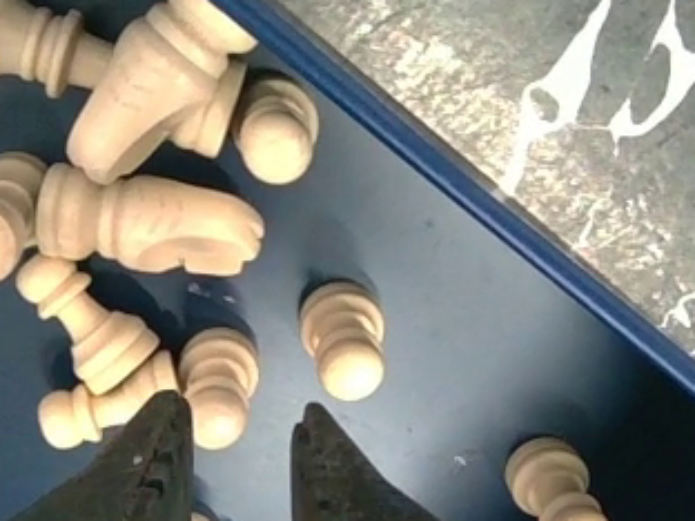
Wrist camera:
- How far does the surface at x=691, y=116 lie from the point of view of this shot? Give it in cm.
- Approximately 18.7 cm.
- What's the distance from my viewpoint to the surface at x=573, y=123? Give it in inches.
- Close to 7.3 in.
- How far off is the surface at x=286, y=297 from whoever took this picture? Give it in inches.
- 7.3 in or so.
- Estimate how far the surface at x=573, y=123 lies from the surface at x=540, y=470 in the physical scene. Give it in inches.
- They're about 2.7 in apart.
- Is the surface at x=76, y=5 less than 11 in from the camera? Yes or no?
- yes
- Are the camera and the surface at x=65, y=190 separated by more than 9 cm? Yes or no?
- yes
